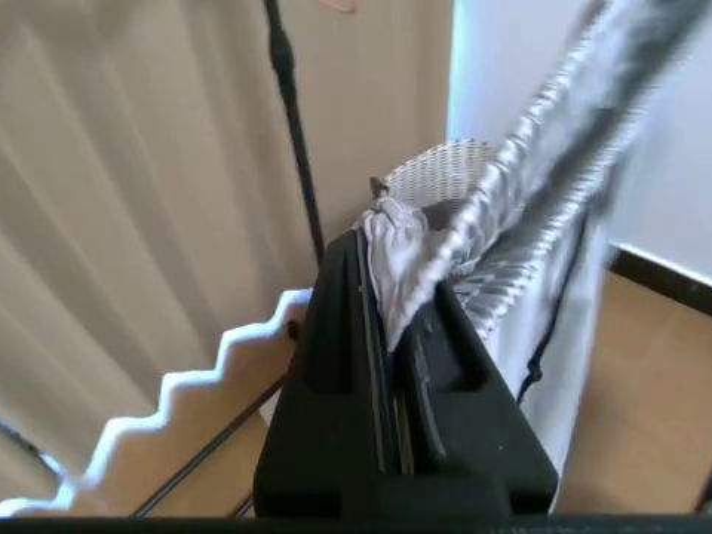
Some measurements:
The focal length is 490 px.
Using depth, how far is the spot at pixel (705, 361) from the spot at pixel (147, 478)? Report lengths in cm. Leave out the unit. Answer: 127.6
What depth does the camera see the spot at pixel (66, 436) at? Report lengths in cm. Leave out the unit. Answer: 99.4
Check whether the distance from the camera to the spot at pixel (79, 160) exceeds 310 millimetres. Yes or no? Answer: yes
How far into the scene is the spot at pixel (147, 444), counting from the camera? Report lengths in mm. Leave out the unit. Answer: 1113
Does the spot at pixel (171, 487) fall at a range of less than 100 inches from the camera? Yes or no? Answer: yes
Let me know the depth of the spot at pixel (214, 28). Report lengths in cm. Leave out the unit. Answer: 83.1
